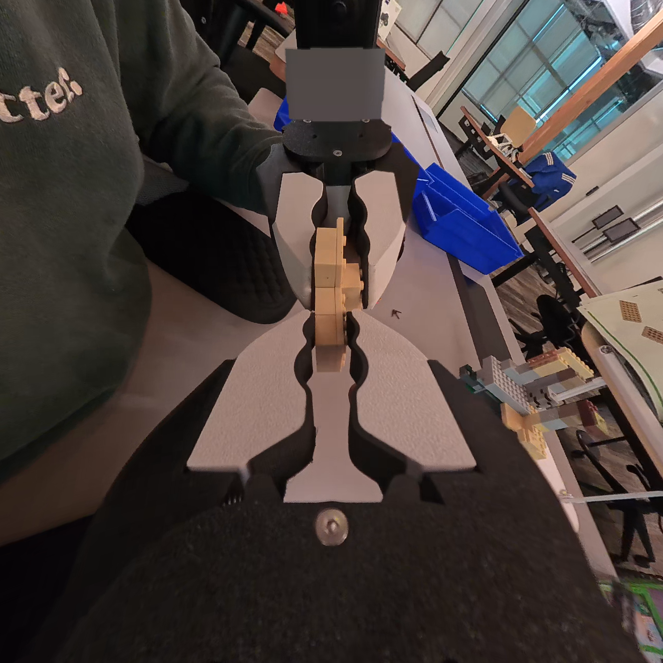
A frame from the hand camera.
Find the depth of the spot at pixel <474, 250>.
approximately 73.4cm
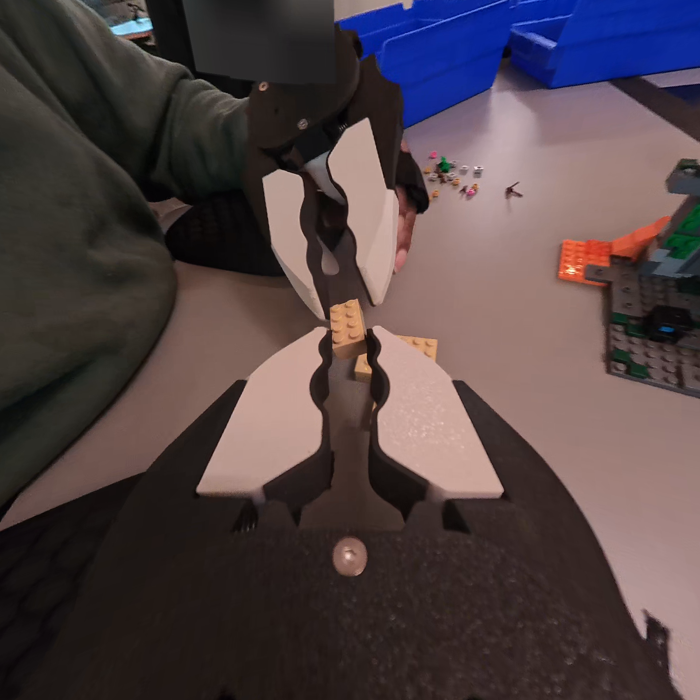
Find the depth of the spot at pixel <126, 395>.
approximately 20.8cm
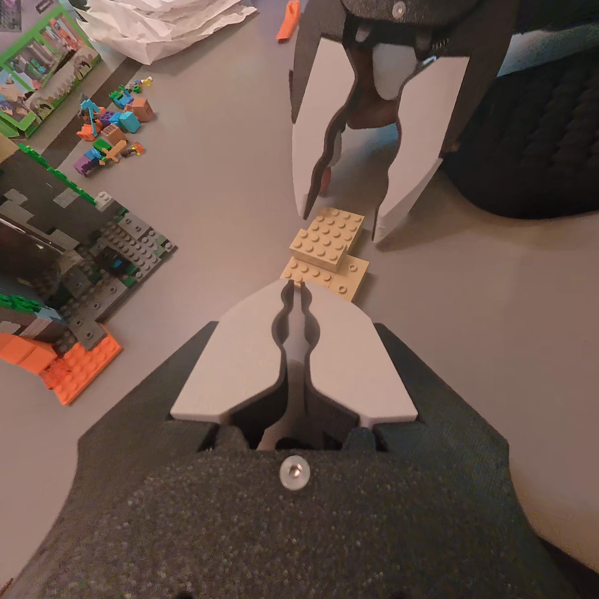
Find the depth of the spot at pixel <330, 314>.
approximately 10.0cm
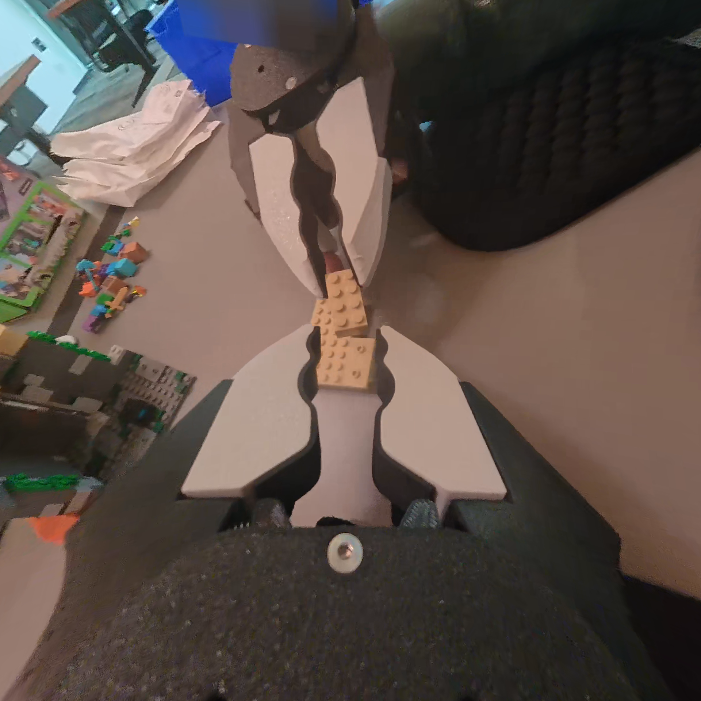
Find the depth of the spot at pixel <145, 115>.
approximately 43.7cm
